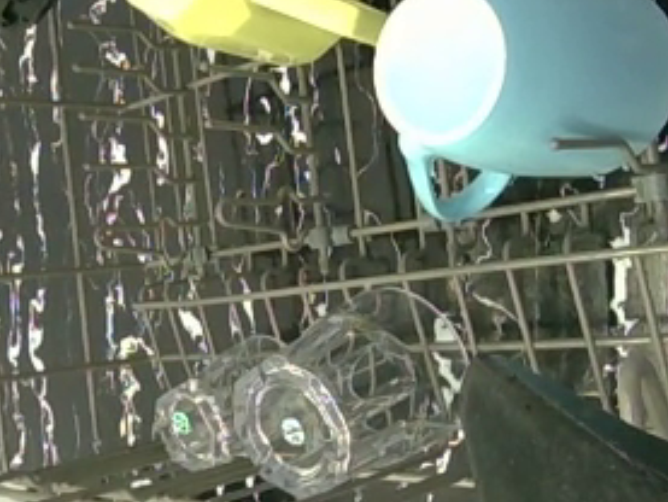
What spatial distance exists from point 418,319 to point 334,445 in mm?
111

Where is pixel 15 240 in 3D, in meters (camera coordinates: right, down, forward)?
(-0.290, -0.010, 0.832)

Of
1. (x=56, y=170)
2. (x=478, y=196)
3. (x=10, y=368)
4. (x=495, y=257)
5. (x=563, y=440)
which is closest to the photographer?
(x=563, y=440)

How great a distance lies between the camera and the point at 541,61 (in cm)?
33.8

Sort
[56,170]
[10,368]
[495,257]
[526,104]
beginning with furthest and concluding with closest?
[10,368] > [56,170] > [495,257] > [526,104]

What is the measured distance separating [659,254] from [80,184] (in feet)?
1.543

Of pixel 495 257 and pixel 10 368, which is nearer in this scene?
pixel 495 257

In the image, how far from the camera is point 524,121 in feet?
1.125

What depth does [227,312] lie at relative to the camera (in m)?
0.646

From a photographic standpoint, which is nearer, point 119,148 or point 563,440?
point 563,440

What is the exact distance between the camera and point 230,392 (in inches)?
19.53

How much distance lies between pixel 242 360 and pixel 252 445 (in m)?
0.096

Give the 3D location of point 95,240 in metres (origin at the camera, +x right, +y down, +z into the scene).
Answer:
(-0.189, -0.009, 0.730)

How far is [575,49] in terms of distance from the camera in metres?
0.348

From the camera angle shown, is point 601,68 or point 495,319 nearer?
point 601,68

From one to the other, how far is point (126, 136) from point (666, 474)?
64.7 cm

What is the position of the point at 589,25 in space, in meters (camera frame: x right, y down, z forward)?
(0.090, -0.081, 0.354)

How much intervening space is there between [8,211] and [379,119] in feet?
1.420

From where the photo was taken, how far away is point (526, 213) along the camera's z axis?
484mm

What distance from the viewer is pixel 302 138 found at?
0.589 metres

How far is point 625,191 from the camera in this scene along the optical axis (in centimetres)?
42.6

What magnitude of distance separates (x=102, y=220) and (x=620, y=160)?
17.82 inches

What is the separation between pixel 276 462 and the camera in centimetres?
43.9
